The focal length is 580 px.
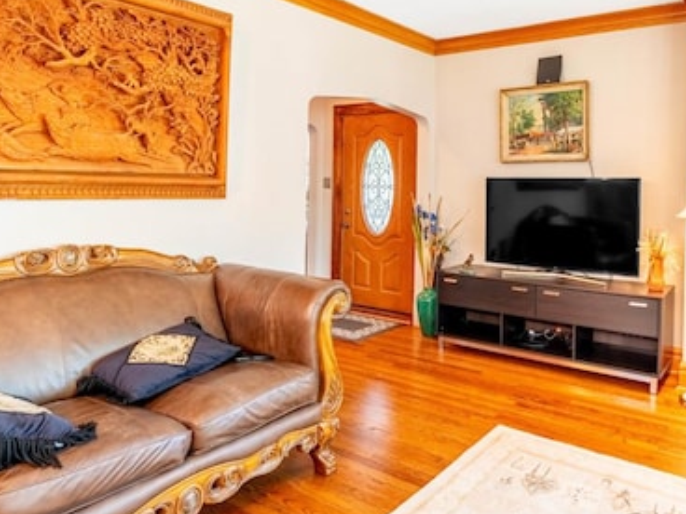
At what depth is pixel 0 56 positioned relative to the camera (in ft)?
7.37

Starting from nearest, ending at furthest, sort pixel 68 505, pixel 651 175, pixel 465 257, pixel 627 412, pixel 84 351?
1. pixel 68 505
2. pixel 84 351
3. pixel 627 412
4. pixel 651 175
5. pixel 465 257

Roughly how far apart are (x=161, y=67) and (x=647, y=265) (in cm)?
349

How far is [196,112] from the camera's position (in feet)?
9.78

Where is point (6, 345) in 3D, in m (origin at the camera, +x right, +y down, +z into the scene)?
(-1.23, 0.31, 2.16)

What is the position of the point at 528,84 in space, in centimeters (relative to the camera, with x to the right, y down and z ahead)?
(149, -139, 449)

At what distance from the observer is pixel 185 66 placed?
2892mm

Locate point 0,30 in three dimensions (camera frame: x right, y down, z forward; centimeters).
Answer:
(-138, -91, 223)

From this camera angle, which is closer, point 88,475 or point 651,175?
point 88,475

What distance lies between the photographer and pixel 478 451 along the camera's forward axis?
2.88 metres

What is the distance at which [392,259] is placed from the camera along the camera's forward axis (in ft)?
19.0

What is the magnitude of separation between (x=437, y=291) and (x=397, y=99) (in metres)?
1.60

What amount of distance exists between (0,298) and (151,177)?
35.3 inches

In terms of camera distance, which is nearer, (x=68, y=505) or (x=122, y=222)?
(x=68, y=505)

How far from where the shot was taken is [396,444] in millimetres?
2961

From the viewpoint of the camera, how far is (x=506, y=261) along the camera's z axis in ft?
14.7

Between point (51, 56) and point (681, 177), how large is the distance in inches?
156

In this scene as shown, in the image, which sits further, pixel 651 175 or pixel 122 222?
pixel 651 175

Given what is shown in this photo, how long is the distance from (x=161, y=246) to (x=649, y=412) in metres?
2.88

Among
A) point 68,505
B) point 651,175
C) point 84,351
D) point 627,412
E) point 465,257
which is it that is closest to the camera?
point 68,505

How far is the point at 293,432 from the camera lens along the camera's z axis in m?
2.48

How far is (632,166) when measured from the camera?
4150 millimetres

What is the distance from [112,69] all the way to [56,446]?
1.67 m
